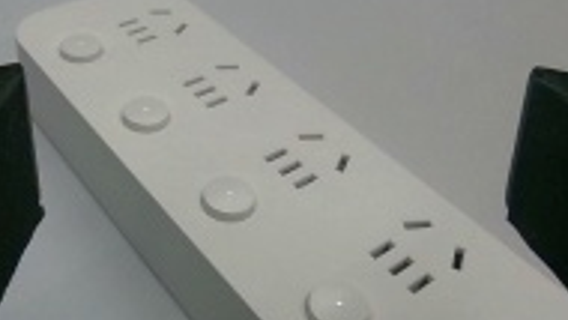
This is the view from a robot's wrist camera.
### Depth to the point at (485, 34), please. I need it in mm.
319 mm

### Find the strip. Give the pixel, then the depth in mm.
(297, 225), 174 mm

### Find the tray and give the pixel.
I can't tell, because I don't see any tray.

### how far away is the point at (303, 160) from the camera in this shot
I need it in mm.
193 mm

